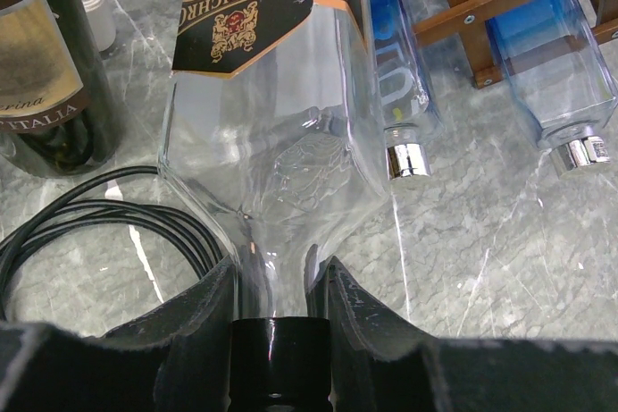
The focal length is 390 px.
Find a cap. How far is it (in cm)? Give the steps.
Pixel: (580, 154)
Opposite edges: (575, 140), (583, 171)
Apparent size = √((583 - 575)² + (171 - 140)²) = 32 px
Real size ≈ 2.3 cm
Depth = focal length · real size / apparent size = 390 · 2.3 / 32 = 28.0 cm
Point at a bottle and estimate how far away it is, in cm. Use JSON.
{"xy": [12, 60], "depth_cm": 15.0}
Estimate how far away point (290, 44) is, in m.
0.109
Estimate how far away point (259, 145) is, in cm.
10.8
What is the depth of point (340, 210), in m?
0.117
